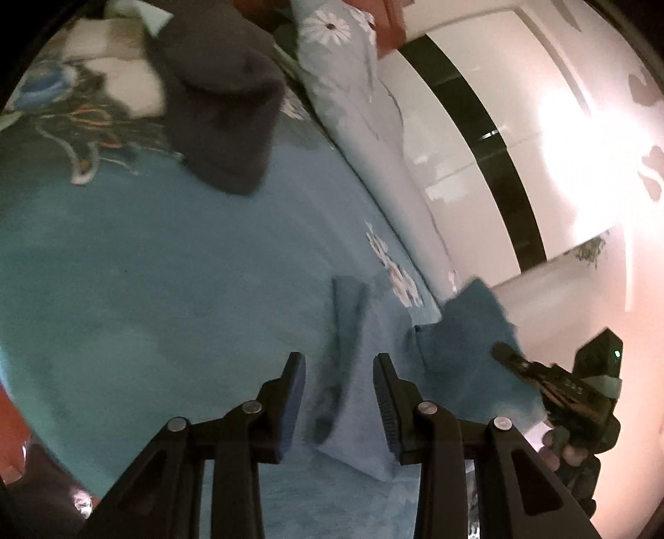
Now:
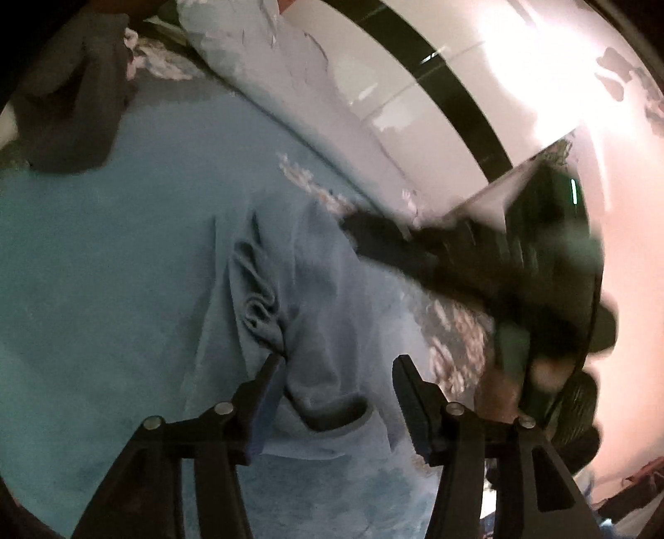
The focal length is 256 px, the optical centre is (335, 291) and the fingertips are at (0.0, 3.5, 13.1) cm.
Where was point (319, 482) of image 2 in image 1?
[373, 498]
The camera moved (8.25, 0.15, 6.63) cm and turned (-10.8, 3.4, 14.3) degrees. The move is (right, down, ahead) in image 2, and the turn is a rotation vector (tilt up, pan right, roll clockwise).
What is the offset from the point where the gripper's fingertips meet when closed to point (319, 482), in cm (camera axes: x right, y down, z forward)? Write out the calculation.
In image 1: (373, 498)
Lens distortion: too large to triangulate
Depth ≈ 15.7 cm
Right of the camera ≈ -1.2 cm
Down from the camera ≈ 14.8 cm
From the fingertips = (right, down, depth) - fingertips = (-1.2, 14.8, 15.7) - (0.0, 3.5, 13.1) = (-1.2, 11.3, 2.6) cm
Is that point where the fingertips would close? no
